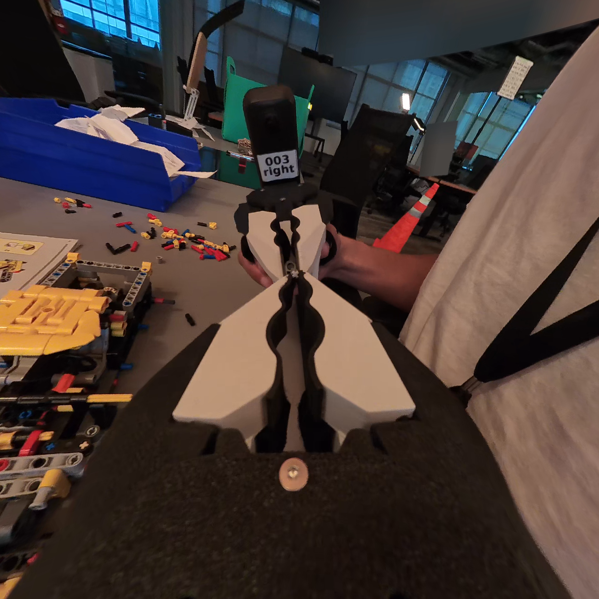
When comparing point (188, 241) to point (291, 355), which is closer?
point (291, 355)

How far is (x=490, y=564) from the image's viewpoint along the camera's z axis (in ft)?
0.13

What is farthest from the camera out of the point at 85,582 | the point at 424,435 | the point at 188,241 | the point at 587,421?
the point at 188,241

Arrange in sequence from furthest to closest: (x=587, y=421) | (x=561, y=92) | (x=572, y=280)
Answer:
(x=561, y=92) > (x=572, y=280) > (x=587, y=421)

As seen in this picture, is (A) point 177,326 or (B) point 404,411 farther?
(A) point 177,326

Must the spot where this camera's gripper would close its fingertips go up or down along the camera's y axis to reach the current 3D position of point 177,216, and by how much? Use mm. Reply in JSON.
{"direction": "up", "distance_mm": 140}

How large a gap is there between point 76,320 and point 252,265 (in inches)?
5.29

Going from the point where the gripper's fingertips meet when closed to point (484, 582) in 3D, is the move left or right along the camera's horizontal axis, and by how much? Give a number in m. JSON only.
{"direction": "right", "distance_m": 0.028}

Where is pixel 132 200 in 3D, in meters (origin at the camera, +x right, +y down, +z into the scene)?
(-0.299, -0.178, 0.451)

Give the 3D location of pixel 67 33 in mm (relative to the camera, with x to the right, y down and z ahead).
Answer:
(-2765, -3166, 2991)

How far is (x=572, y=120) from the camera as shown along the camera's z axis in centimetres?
19.8

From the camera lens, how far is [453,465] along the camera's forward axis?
0.06 m

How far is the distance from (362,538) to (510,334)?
0.21 meters

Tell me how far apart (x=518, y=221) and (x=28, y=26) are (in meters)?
1.73

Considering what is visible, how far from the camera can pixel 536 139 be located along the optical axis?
22.9 cm

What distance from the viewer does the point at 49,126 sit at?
1.215ft

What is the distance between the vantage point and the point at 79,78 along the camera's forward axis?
355.2 centimetres

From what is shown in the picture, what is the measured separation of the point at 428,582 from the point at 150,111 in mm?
1754

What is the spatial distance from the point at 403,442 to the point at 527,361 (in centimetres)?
17.2

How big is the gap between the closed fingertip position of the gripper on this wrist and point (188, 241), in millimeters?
329

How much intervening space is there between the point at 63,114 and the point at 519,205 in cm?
80.5

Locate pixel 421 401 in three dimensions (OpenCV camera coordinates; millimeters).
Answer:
(33, 28, 68)

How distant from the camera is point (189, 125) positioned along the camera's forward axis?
1181 millimetres

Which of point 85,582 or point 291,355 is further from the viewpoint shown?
point 291,355

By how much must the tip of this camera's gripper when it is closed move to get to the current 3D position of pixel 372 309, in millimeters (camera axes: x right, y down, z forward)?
(131, 33, 300)

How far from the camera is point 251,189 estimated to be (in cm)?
74.0

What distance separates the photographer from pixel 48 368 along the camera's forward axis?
0.17 metres
